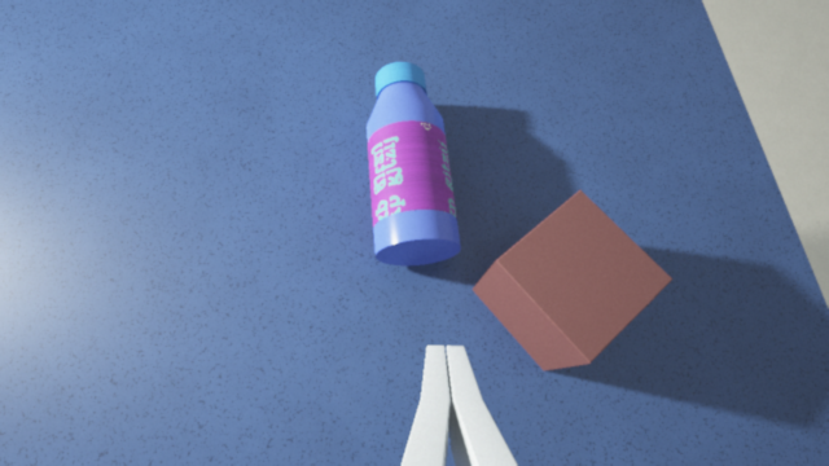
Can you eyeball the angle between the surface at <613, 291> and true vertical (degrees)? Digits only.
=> 90
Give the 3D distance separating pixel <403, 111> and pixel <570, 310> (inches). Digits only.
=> 5.0
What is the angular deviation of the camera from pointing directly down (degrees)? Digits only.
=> 21
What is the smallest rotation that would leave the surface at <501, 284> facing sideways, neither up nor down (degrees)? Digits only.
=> 0
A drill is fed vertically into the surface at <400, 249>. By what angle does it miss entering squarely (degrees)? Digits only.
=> 90
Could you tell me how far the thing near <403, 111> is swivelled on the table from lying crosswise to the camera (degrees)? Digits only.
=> 85
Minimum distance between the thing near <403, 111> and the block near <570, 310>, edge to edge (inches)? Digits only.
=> 0.7
